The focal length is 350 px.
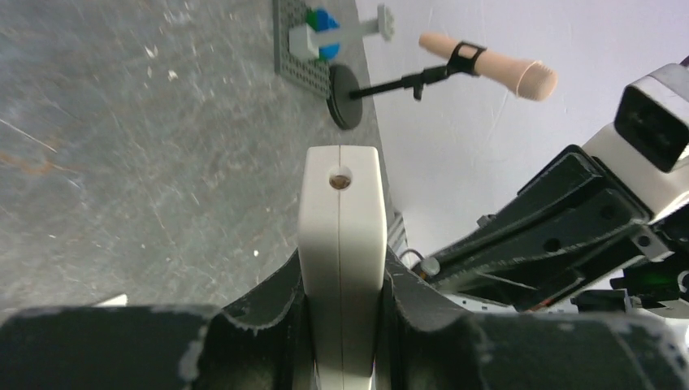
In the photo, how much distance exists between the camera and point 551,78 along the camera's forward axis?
0.439 metres

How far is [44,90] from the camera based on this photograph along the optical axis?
22.9 cm

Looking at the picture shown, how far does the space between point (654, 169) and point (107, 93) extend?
14.54 inches

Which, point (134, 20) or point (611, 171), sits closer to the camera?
point (611, 171)

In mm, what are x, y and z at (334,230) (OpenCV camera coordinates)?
(-3, 8, 78)

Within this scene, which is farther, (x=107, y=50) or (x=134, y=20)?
(x=134, y=20)

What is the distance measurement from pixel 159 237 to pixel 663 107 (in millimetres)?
350

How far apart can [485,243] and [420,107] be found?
60.0cm

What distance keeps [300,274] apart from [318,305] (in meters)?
0.011

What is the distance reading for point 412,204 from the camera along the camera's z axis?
0.850m

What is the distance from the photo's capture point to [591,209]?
0.634 ft

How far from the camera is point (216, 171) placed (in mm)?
357

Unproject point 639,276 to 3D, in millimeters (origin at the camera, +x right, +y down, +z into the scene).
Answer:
(233, 66, 279)

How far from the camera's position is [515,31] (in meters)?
0.655

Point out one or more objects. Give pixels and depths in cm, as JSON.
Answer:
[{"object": "remote control", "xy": [340, 203], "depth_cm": 8.2}]

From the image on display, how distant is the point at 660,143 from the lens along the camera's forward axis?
0.183 meters

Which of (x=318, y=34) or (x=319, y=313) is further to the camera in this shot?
(x=318, y=34)

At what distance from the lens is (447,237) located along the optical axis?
0.844 metres
